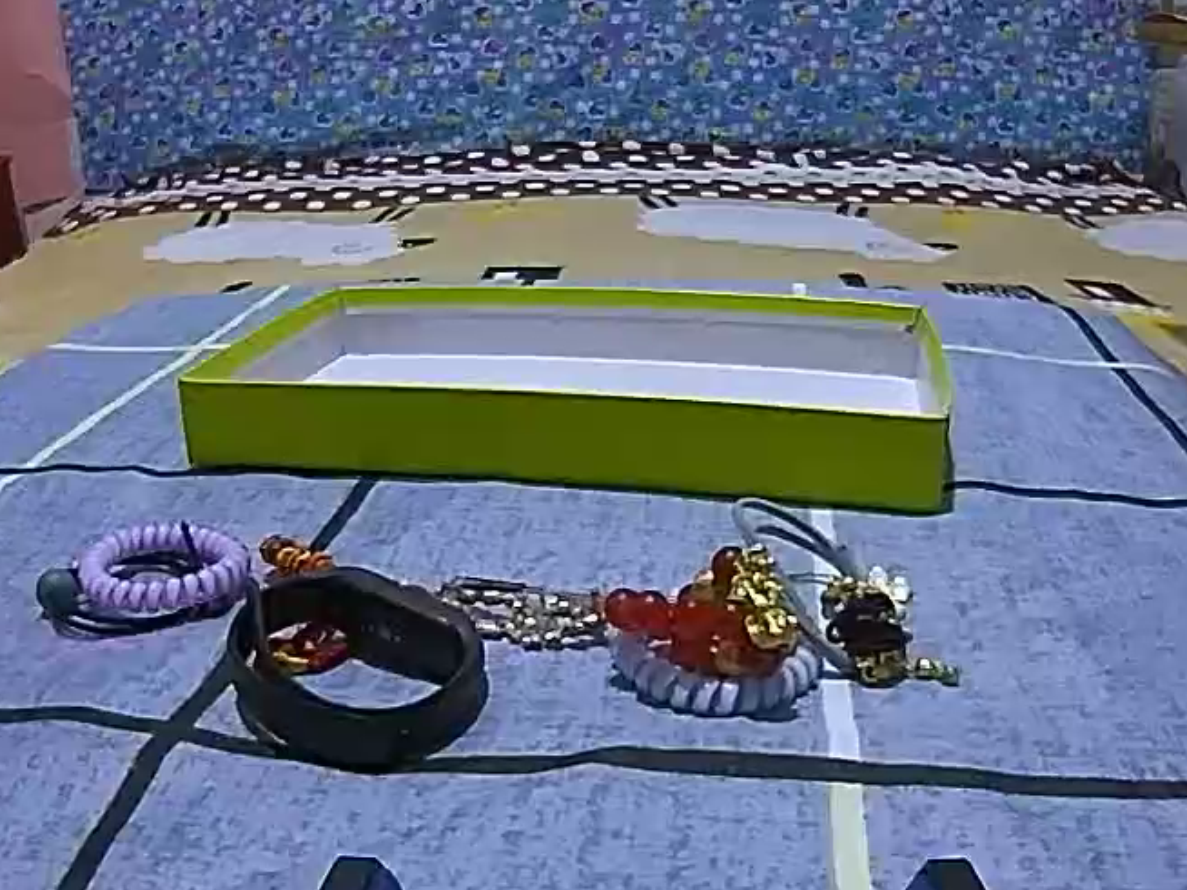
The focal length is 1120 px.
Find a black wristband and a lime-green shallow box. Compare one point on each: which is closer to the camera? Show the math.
Black wristband: at (394, 627), depth ≈ 27.7 cm
Lime-green shallow box: at (576, 356), depth ≈ 50.9 cm
Compare the depths: 27.7 < 50.9
Closer to the camera: black wristband
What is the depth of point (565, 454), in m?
0.374
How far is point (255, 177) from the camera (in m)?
1.469
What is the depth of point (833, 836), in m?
0.222
